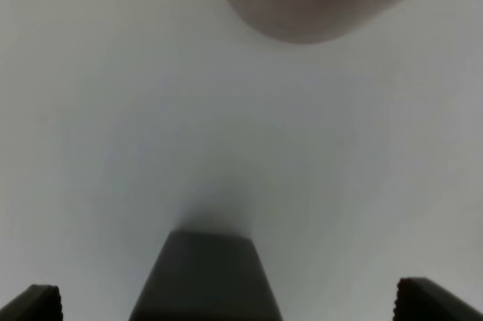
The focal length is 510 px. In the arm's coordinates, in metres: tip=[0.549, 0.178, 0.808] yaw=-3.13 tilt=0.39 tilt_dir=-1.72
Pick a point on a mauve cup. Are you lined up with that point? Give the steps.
Mauve cup: pixel (308, 15)
Where the gripper would land: (223, 279)
Gap right in the picture ≈ 0.028 m
Gap up in the picture ≈ 0.077 m
Picture right, in the arm's axes = (cos(yaw), sin(yaw)) = (cos(-3.13), sin(-3.13)) = (-1.000, -0.012)
Picture up, in the arm's axes = (-sin(yaw), cos(yaw)) = (0.012, -1.000)
Move = gap right × picture right + gap up × picture up = 0.028 × (-1.000, -0.012) + 0.077 × (0.012, -1.000) = (-0.027, -0.077) m
Goal = tip + move = (0.549, 0.178) + (-0.027, -0.077) = (0.522, 0.101) m
Length of the move = √((-0.027)² + (-0.077)²) = 0.082 m
Lined up (within 0.02 m)? 0.082 ≥ 0.02, so no
